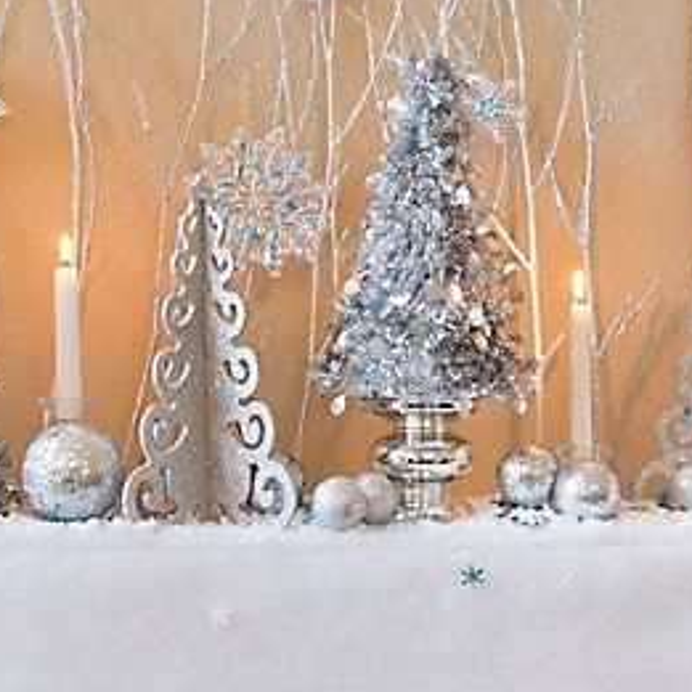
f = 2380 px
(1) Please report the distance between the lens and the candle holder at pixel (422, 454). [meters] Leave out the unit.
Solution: 1.8
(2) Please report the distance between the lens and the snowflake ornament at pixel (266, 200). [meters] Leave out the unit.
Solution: 1.9
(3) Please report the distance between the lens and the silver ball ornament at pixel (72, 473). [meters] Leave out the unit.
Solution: 1.8
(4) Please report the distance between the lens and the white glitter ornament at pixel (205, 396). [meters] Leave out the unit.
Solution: 1.8
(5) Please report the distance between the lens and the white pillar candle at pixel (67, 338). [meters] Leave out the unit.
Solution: 1.8
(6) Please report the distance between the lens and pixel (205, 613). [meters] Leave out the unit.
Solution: 1.7
